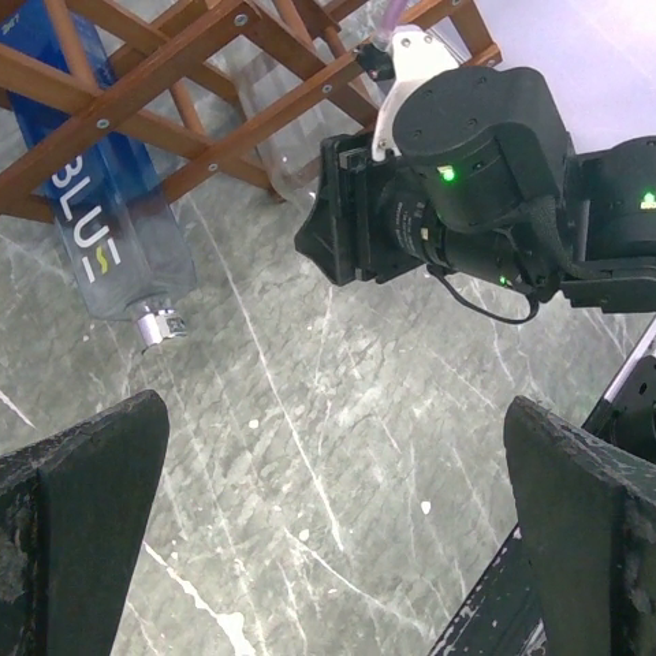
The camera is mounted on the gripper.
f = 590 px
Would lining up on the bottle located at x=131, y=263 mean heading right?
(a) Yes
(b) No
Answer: b
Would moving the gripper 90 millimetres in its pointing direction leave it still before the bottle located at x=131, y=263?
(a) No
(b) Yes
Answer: b
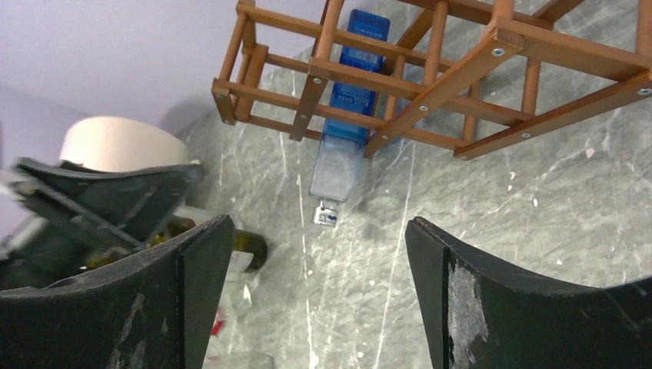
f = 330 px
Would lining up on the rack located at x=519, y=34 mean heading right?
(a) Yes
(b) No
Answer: a
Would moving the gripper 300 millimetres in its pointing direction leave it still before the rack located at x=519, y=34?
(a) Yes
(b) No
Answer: b
